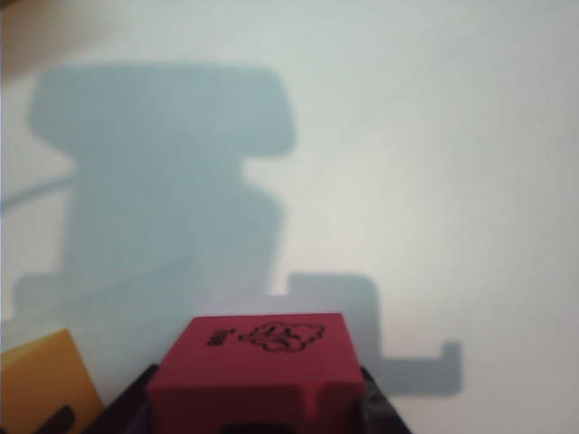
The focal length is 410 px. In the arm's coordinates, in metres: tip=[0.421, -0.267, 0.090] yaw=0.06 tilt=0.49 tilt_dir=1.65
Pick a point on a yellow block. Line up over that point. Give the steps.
Yellow block: pixel (45, 375)
Spot straight below the gripper: (257, 382)
Offset right in the image ≈ -0.066 m
Offset up in the image ≈ -0.011 m
Image right, in the arm's axes = (cos(yaw), sin(yaw)) = (cos(0.06), sin(0.06)) = (0.998, 0.060)
Image up, in the arm's axes = (-sin(yaw), cos(yaw)) = (-0.060, 0.998)
Move = offset right × image right + offset up × image up = -0.066 × (0.998, 0.060) + (-0.011) × (-0.060, 0.998) = (-0.065, -0.015) m
New position = tip + move = (0.421, -0.267) + (-0.065, -0.015) = (0.356, -0.282) m
Length of the move = √((-0.065)² + (-0.015)²) = 0.067 m
Already lined up (within 0.02 m)? 0.067 ≥ 0.02, so no
